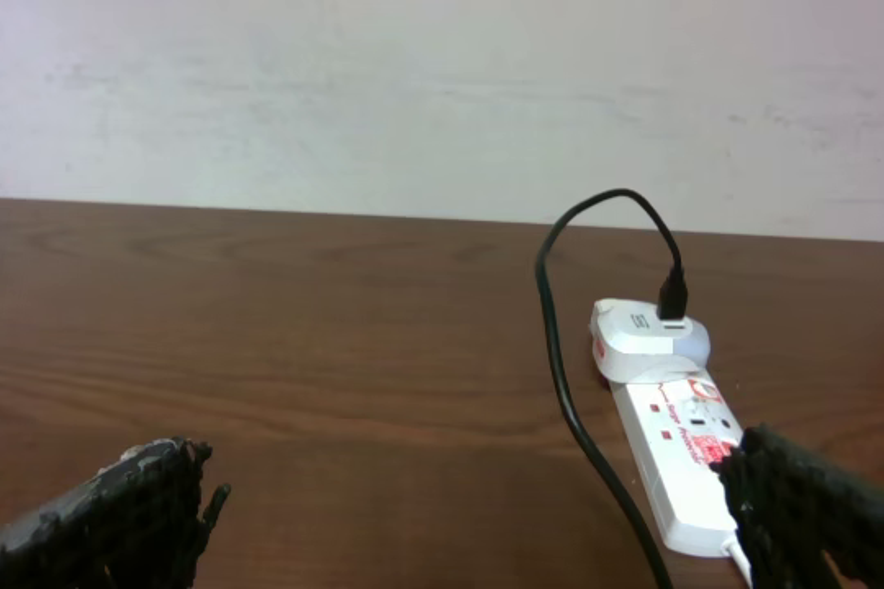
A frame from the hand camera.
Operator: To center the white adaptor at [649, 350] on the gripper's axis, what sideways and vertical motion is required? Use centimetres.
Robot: In the gripper's frame, pointing the fingers straight at the white adaptor at [649, 350] calls for a shift of 12.1 cm to the right and 10.0 cm down.
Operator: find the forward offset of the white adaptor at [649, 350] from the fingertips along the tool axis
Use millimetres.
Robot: The white adaptor at [649, 350] lies ahead of the gripper tips, along the gripper axis, by 215 mm.
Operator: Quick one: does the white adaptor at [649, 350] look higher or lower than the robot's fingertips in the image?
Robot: In the image, the white adaptor at [649, 350] appears higher than the robot's fingertips.
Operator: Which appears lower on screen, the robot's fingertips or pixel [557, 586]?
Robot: In the photo, pixel [557, 586] appears lower than the robot's fingertips.
